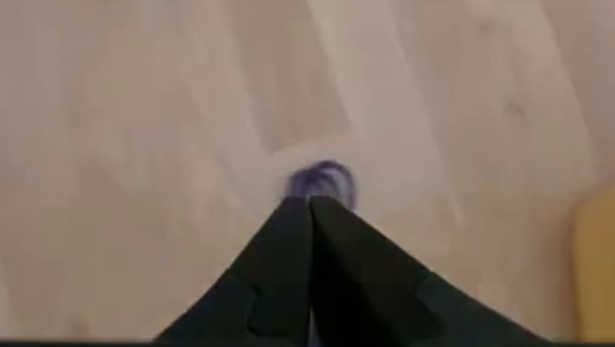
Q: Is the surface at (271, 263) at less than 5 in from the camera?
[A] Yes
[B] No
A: A
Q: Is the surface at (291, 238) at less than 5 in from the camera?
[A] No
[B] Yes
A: B
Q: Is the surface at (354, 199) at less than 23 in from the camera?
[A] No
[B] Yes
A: B
